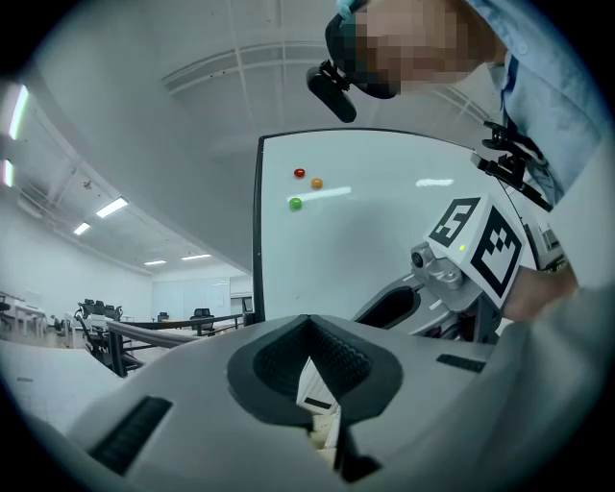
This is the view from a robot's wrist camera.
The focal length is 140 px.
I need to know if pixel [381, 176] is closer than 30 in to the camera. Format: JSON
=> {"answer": true}
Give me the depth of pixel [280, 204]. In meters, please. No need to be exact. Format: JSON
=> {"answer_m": 0.33}
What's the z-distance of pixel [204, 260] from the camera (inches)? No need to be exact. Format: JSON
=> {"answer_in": 180}
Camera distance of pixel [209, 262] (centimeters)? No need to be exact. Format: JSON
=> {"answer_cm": 470}
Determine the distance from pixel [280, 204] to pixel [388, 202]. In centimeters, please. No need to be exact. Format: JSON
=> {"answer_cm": 26}
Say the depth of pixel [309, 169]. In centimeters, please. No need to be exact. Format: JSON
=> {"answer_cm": 37}
